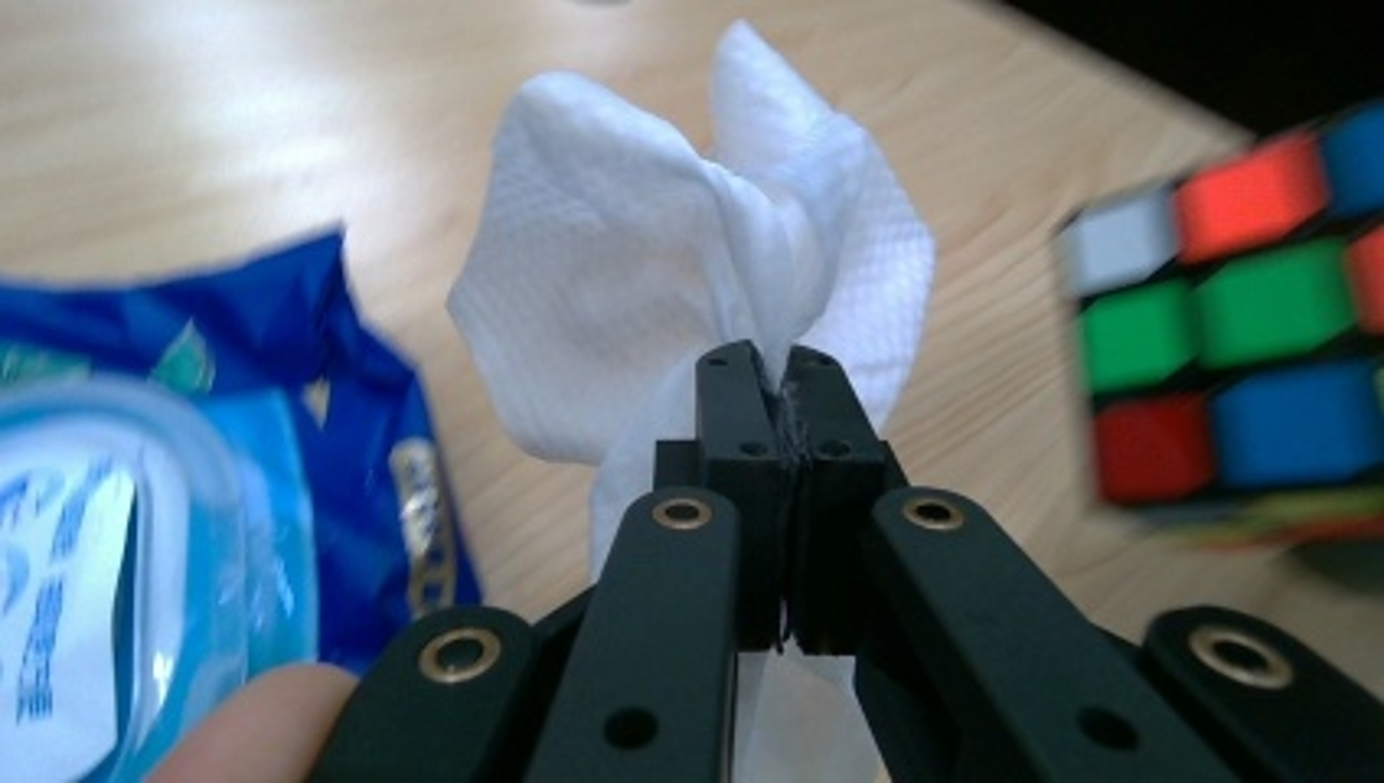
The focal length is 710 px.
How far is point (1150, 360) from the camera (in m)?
0.110
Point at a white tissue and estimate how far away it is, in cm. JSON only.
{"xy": [654, 252], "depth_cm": 13.6}
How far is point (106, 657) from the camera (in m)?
0.115
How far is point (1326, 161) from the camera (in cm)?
9.7
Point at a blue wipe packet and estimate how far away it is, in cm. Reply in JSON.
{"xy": [252, 327], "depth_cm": 17.1}
